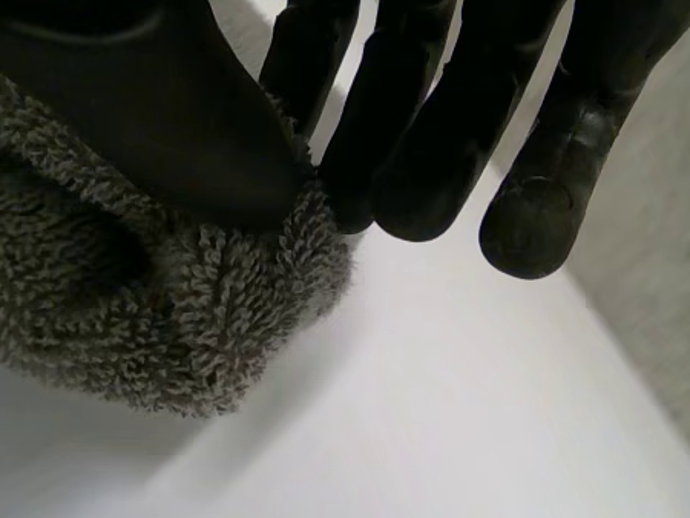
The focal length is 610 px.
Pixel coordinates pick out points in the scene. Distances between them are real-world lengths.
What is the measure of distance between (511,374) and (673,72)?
363mm

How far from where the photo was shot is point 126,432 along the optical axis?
14.1 cm

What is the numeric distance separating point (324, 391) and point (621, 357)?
482mm

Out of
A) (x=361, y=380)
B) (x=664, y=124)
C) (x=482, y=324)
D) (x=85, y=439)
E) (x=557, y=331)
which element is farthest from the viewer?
(x=664, y=124)

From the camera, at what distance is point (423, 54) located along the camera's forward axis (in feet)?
0.452

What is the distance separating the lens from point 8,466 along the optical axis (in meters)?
0.117

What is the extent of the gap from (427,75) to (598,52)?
4.0cm

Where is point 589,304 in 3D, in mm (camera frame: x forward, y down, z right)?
(611, 46, 247)

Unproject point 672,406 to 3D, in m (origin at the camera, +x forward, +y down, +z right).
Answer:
(0.607, 0.150, 0.330)

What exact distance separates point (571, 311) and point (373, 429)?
376 millimetres

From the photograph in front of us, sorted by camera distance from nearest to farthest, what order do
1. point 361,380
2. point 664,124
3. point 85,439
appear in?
point 85,439 < point 361,380 < point 664,124

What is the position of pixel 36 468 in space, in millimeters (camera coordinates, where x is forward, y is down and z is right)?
(121, 43, -63)

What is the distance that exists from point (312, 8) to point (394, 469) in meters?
0.153

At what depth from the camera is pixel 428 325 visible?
30.3 centimetres

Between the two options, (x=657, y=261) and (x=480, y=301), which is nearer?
(x=480, y=301)

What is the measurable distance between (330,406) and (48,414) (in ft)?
0.325

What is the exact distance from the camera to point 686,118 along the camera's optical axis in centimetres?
54.9

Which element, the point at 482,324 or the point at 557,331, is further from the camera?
the point at 557,331

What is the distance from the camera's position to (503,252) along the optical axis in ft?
0.359

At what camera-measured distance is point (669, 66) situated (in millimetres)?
545

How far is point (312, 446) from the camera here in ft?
0.615

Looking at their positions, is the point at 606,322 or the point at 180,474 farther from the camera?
the point at 606,322

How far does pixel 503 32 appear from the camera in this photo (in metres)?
0.118
